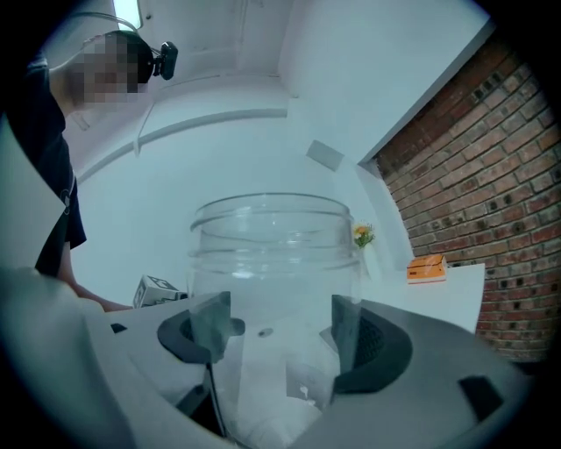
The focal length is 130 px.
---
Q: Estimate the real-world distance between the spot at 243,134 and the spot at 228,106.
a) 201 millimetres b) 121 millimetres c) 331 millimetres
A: c) 331 millimetres
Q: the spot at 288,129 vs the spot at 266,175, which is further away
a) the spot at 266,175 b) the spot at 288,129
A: b) the spot at 288,129
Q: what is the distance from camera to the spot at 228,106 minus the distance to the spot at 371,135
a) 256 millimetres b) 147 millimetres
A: a) 256 millimetres
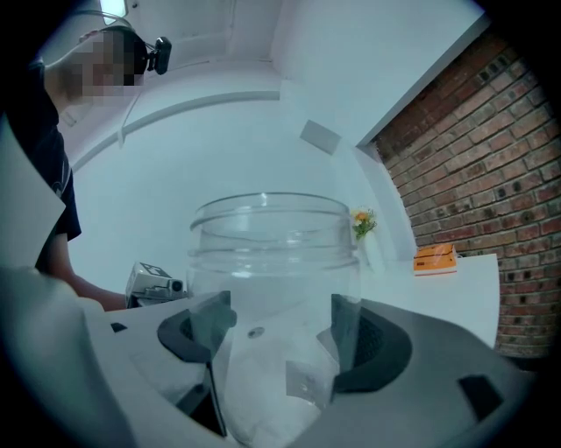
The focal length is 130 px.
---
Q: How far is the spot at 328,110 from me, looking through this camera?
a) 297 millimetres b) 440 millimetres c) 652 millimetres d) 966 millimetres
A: c) 652 millimetres
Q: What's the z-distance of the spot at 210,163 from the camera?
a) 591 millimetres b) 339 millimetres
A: a) 591 millimetres
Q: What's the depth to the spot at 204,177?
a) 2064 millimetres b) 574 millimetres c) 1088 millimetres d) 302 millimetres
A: b) 574 millimetres
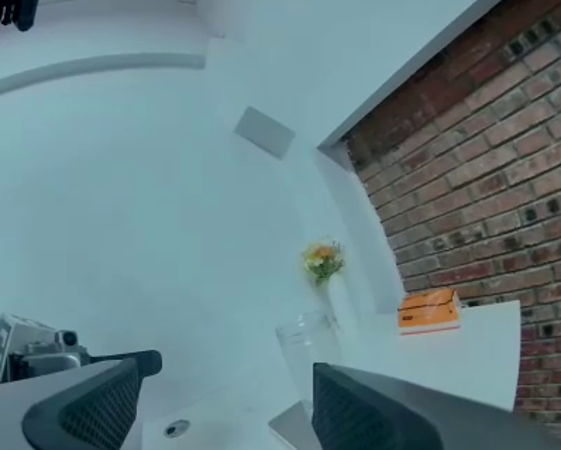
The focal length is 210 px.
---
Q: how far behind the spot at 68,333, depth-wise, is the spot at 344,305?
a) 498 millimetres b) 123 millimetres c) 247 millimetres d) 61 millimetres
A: a) 498 millimetres
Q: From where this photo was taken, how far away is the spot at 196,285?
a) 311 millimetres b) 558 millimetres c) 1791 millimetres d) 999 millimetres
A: b) 558 millimetres
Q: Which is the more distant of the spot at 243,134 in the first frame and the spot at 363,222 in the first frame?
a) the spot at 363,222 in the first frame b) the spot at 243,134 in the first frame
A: b) the spot at 243,134 in the first frame
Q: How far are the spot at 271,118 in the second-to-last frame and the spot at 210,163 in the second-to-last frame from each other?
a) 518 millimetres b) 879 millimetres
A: a) 518 millimetres
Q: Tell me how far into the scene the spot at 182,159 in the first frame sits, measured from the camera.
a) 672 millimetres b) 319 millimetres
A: a) 672 millimetres
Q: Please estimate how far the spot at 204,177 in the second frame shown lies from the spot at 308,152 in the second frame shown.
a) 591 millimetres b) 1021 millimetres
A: a) 591 millimetres
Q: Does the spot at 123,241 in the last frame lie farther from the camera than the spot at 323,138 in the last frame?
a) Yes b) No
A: b) No
